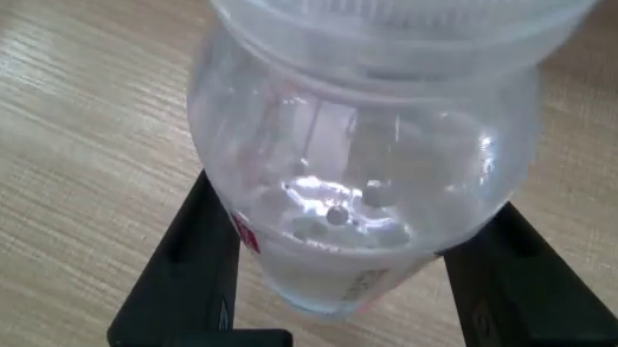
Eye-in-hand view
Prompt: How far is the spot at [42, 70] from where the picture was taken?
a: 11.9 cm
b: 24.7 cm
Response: b

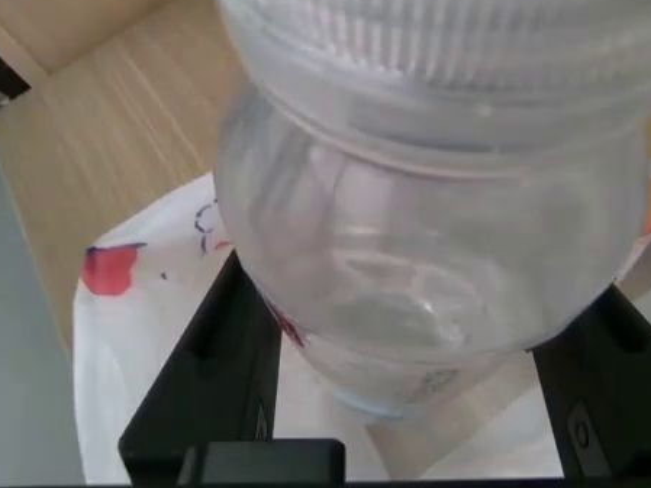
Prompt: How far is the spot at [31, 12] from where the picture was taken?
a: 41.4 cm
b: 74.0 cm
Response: a

